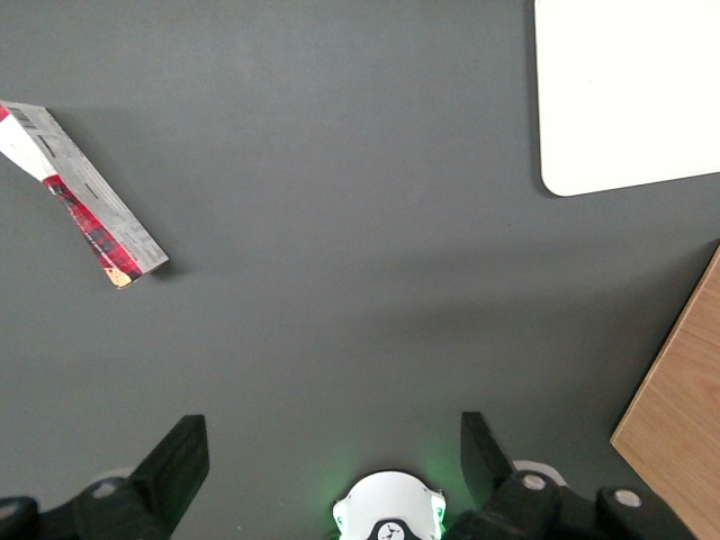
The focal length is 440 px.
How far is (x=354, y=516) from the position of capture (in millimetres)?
675

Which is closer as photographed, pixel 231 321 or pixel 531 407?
pixel 231 321

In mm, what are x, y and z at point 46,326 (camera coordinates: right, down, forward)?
(-462, 74, 633)

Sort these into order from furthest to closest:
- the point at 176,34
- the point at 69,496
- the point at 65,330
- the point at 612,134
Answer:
the point at 69,496, the point at 65,330, the point at 612,134, the point at 176,34

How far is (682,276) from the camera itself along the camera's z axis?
622mm

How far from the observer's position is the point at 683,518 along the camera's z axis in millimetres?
532

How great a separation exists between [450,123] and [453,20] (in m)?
0.117

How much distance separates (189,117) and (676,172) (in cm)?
64.1

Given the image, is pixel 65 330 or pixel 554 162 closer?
pixel 554 162

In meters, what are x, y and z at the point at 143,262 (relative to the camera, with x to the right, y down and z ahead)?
(-0.273, -0.016, 0.540)

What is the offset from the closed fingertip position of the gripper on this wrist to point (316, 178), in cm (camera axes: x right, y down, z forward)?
(-4.9, -18.1, 41.2)

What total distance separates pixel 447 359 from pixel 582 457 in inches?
11.74

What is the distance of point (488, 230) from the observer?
1.965 ft

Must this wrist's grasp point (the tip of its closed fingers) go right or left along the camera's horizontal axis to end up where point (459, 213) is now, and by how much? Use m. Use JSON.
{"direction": "right", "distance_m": 0.143}

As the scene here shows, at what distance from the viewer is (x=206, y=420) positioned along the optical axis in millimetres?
685

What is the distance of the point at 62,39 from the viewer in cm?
52.3

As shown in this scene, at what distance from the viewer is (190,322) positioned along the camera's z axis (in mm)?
635

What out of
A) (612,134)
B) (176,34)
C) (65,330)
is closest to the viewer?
(176,34)

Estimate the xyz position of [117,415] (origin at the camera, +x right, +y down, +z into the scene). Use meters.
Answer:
(-0.385, 0.219, 0.680)

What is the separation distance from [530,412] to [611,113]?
0.449 meters

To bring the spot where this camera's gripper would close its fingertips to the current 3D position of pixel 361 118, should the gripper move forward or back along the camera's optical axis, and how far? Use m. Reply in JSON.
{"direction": "forward", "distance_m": 0.391}

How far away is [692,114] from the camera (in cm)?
55.6

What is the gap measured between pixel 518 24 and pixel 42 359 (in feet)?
2.637

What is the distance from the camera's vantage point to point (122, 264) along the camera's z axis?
1.718 ft

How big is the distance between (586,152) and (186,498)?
603mm

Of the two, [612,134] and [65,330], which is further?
[65,330]

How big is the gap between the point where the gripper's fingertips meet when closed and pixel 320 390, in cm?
52.6
